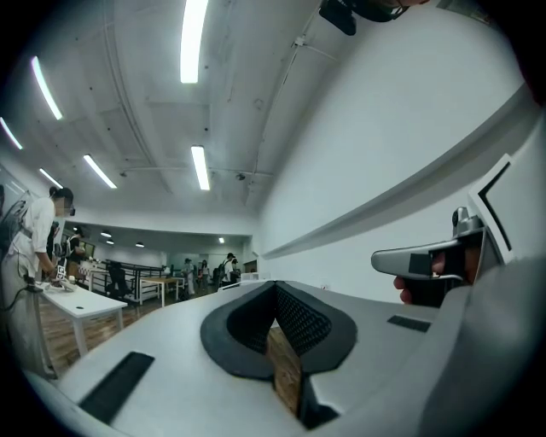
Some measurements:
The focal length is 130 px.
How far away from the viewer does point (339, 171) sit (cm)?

101.5 cm.

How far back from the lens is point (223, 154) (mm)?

2384 mm.

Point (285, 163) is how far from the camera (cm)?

216.7 cm.

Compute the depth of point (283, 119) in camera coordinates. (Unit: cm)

170.6 cm.

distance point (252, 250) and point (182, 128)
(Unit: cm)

334.8 cm.

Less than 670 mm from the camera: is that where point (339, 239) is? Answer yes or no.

No.

